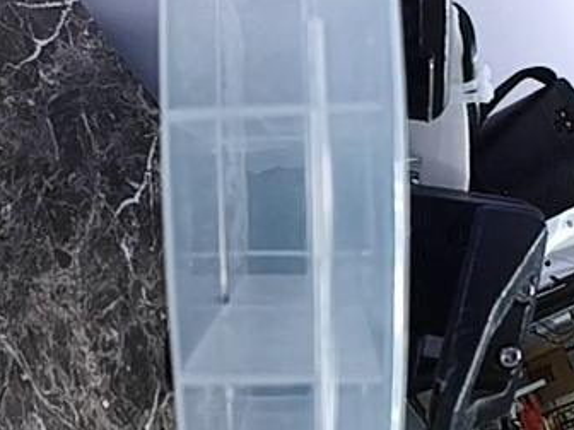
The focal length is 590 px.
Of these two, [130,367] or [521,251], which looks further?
[130,367]

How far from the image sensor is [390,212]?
0.065 meters

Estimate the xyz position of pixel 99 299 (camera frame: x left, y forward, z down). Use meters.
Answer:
(0.140, 0.421, 0.063)

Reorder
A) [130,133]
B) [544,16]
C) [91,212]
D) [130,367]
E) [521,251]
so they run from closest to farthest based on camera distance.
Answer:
1. [521,251]
2. [130,367]
3. [91,212]
4. [130,133]
5. [544,16]

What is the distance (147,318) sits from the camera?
46.4 centimetres

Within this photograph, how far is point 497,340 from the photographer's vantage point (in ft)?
0.566

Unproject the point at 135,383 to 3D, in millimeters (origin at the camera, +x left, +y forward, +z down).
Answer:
(112, 413, 124)

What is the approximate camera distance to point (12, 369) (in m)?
0.321

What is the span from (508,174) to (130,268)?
0.329 metres

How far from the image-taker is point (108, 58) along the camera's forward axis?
59.4cm

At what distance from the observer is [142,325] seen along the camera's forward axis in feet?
1.482

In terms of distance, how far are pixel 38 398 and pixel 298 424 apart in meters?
0.315

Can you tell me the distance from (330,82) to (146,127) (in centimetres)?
56.3

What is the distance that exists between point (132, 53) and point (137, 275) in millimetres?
344

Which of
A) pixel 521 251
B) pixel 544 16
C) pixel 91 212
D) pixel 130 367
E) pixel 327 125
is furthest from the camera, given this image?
pixel 544 16

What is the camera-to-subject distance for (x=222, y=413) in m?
0.066

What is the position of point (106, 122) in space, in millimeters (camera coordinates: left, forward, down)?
(171, 537, -89)

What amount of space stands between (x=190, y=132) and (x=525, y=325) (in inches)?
5.75

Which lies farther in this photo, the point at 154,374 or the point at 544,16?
the point at 544,16

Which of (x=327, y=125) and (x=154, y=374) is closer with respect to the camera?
(x=327, y=125)

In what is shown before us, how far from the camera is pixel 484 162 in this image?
247 mm

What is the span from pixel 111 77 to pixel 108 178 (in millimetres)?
140

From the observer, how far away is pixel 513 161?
0.240 meters
